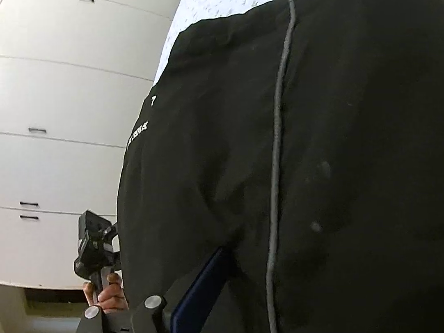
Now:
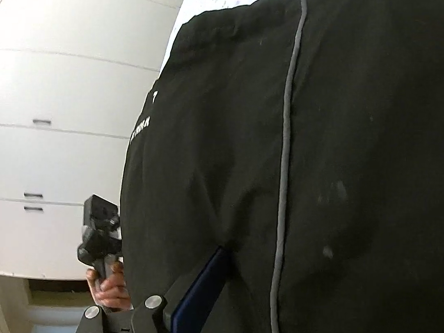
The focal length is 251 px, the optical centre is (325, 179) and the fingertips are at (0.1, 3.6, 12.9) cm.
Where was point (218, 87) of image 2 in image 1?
[213, 91]
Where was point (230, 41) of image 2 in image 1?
[225, 48]
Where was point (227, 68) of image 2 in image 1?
[222, 73]
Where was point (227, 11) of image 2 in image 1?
[221, 20]
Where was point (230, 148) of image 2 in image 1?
[224, 147]
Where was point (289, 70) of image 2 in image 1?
[279, 71]
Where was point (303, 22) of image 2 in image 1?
[292, 28]
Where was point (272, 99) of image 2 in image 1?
[264, 99]
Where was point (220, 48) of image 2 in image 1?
[215, 55]
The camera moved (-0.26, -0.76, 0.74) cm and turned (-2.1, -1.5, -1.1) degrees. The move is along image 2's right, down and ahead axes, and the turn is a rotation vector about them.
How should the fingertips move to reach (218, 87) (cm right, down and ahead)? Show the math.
In image 1: (213, 91)
Lens distortion: too large to triangulate
Depth ≈ 13.1 cm
Right of the camera ≈ -6.3 cm
Down from the camera ≈ -5.4 cm
From the fingertips = (right, down, depth) − fingertips = (-6.3, -5.4, 13.1) − (0.1, 3.6, 12.9) = (-6.4, -9.0, 0.2) cm
Would the fingertips close on that exact spot? no
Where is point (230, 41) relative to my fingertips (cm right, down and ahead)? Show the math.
In image 1: (225, 48)
Lens distortion: too large to triangulate
Depth ≈ 13.6 cm
Right of the camera ≈ -6.1 cm
Down from the camera ≈ -8.9 cm
From the fingertips = (right, down, depth) − fingertips = (-6.1, -8.9, 13.6) − (0.1, 3.6, 12.9) = (-6.2, -12.5, 0.7) cm
Would the fingertips close on that exact spot? no
